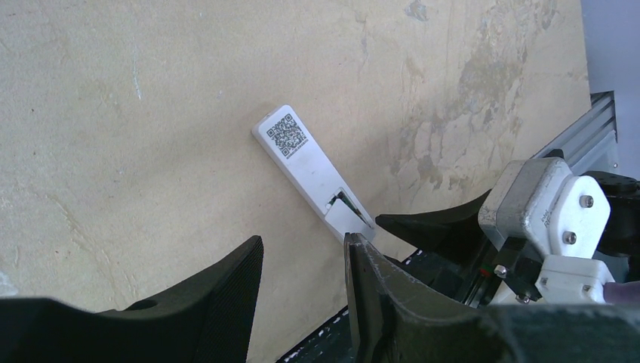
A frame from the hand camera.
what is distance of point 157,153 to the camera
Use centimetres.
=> The camera is separated from point 157,153 by 23.8 cm.
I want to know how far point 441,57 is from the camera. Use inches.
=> Point 441,57 appears at a camera distance of 14.6 in.
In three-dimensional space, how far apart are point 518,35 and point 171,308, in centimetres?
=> The actual distance between point 518,35 and point 171,308 is close to 52.6 cm.
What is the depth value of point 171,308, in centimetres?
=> Along the camera's viewing axis, point 171,308 is 6.7 cm out.
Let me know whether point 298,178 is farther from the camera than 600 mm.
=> No
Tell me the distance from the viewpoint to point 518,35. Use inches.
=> The depth of point 518,35 is 17.2 in.
